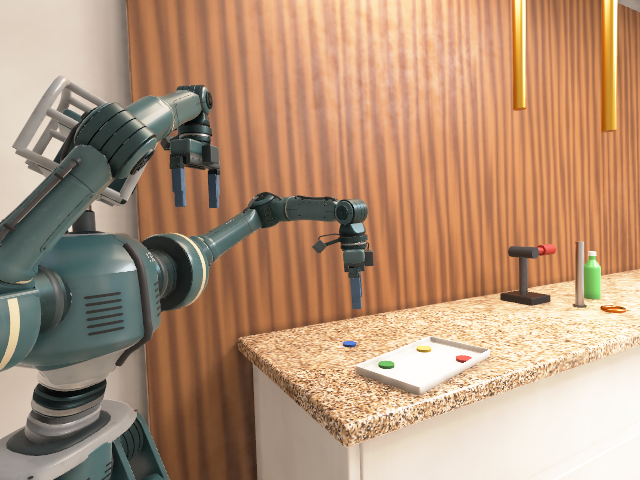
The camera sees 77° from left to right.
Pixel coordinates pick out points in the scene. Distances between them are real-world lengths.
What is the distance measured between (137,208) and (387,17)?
127.7 centimetres

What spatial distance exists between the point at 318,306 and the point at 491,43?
5.147 feet

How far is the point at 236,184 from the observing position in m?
1.409

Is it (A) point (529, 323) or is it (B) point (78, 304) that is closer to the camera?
(B) point (78, 304)

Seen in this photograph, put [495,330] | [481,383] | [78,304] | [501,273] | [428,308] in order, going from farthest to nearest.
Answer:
[501,273] > [428,308] > [495,330] > [481,383] > [78,304]

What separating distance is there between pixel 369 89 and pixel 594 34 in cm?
175.2

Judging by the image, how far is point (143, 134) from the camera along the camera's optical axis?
0.552 m

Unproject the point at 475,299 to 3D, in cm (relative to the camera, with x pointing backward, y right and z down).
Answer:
(-194.2, 75.3, 28.8)

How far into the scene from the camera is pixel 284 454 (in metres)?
1.220

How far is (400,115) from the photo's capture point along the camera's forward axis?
1743mm

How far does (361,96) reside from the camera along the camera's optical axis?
64.76 inches

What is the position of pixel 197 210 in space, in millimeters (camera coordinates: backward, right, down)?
(-1349, -412, -99)

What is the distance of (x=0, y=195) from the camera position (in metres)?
1.162

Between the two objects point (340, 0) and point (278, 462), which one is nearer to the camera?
point (278, 462)

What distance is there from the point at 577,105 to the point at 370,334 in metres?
1.988

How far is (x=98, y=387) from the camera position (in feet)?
2.607

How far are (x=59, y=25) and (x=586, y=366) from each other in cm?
197.6

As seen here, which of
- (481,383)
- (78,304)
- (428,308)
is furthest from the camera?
(428,308)

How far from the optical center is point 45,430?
0.725 metres

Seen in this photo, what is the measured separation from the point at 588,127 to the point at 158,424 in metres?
2.737

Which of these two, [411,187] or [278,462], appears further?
[411,187]

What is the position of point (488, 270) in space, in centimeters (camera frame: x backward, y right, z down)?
(-203.8, 85.6, 15.5)

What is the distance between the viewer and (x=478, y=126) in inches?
77.69
